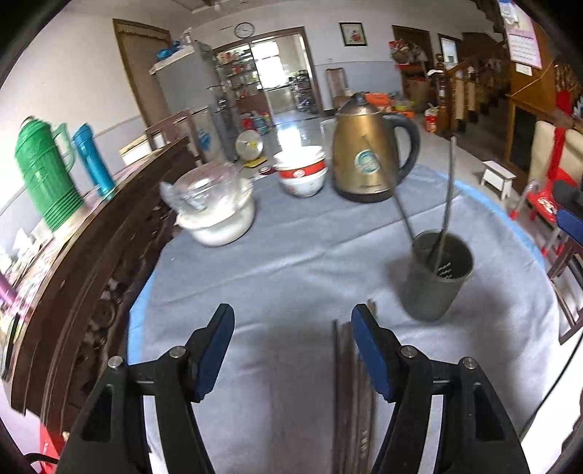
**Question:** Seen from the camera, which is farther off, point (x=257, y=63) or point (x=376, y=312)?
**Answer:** Point (x=257, y=63).

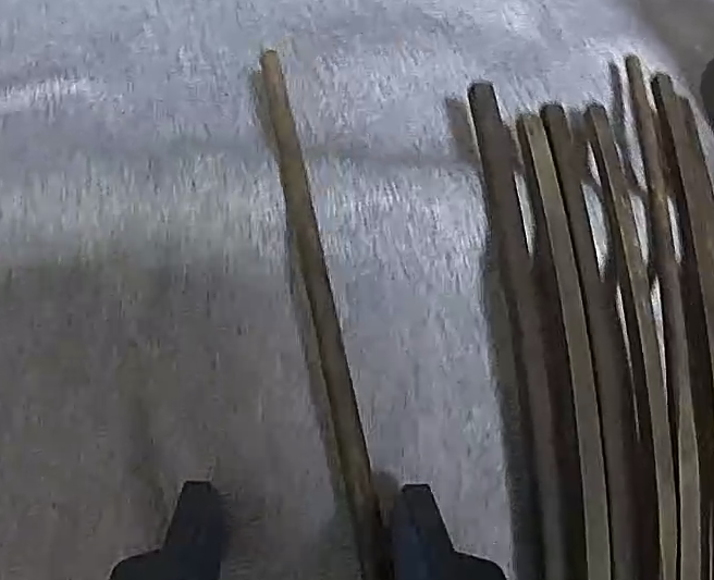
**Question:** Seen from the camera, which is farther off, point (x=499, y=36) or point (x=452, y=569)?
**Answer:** Point (x=499, y=36).

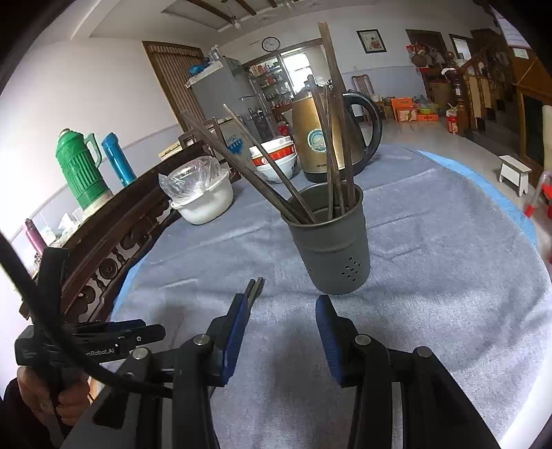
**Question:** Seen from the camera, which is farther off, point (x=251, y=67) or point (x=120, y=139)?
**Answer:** Point (x=251, y=67).

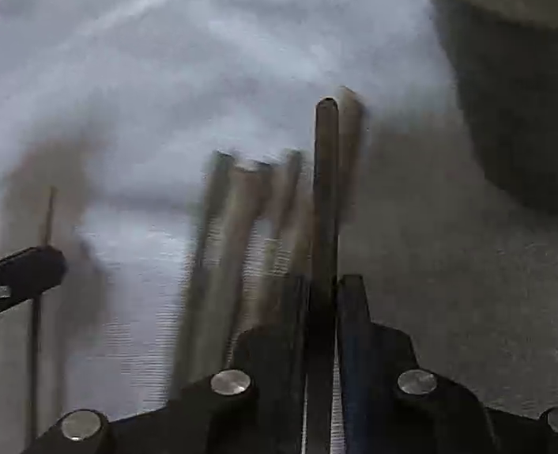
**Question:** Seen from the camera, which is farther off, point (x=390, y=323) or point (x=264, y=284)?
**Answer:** Point (x=264, y=284).

